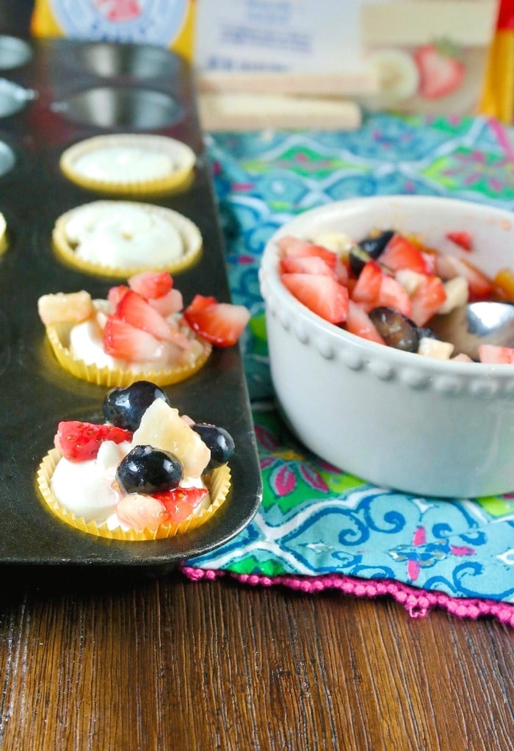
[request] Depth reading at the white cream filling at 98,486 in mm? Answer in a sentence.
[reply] The white cream filling at 98,486 is at a depth of 323 millimetres.
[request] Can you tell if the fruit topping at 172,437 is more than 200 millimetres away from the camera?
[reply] Yes.
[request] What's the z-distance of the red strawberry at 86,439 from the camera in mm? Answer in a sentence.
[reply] Seen from the camera, the red strawberry at 86,439 lies at a depth of 329 millimetres.
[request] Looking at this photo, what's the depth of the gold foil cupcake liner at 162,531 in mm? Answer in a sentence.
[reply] The photo places the gold foil cupcake liner at 162,531 at a depth of 316 millimetres.
